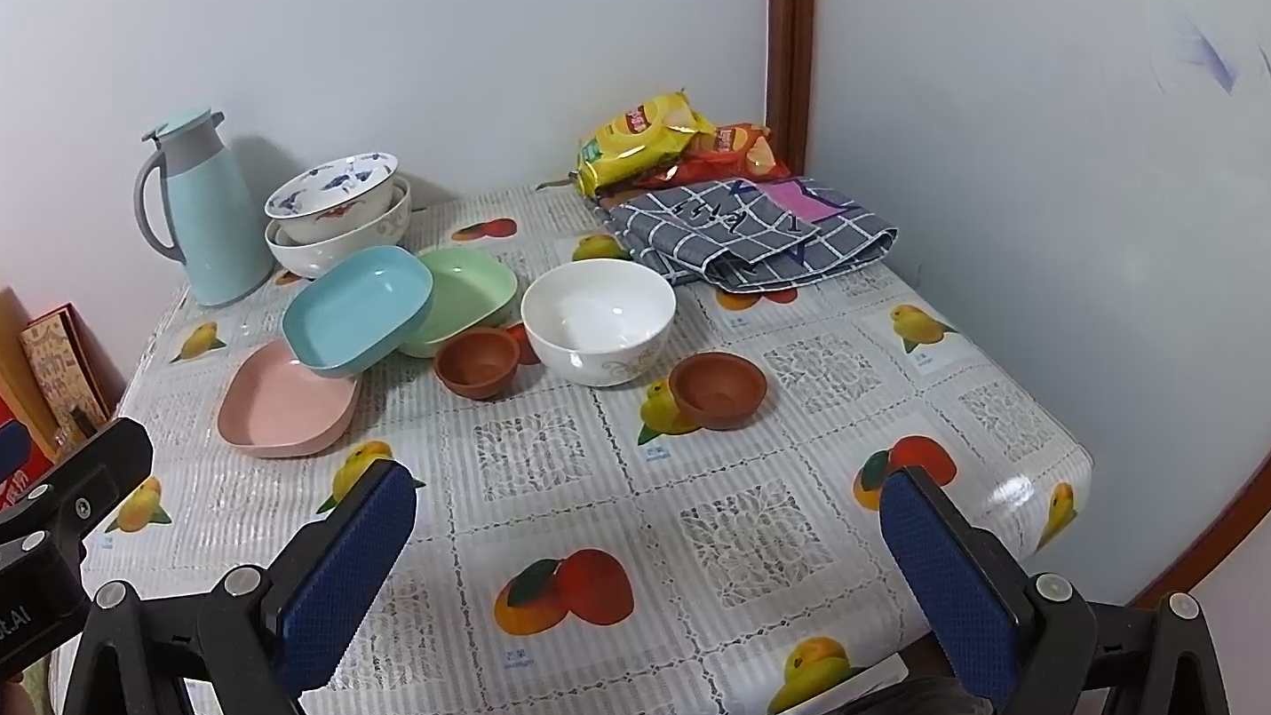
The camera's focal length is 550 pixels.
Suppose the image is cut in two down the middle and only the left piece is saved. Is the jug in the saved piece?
yes
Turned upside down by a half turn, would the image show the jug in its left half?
no
